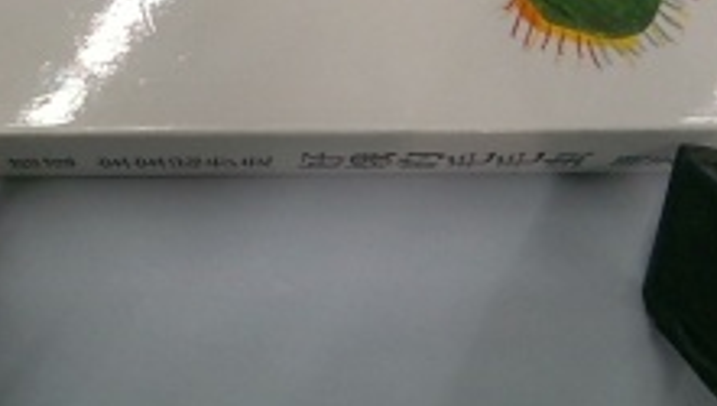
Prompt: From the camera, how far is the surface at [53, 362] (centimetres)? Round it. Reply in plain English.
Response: In camera coordinates, the surface at [53, 362] has a depth of 9 cm.

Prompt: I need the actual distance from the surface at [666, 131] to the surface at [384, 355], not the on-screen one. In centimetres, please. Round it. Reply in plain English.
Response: The 3D distance between the surface at [666, 131] and the surface at [384, 355] comes to 4 cm.

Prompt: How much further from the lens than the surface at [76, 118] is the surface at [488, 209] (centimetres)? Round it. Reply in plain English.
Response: Compared with the surface at [76, 118], the surface at [488, 209] is farther from the lens by 3 cm.

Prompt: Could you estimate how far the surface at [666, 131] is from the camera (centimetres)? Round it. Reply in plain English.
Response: Measured from the camera, the surface at [666, 131] is 9 cm away.

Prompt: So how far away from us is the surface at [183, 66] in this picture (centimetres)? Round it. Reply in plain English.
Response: The distance between the lens and the surface at [183, 66] is 8 cm.

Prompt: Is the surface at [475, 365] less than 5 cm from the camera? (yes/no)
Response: no

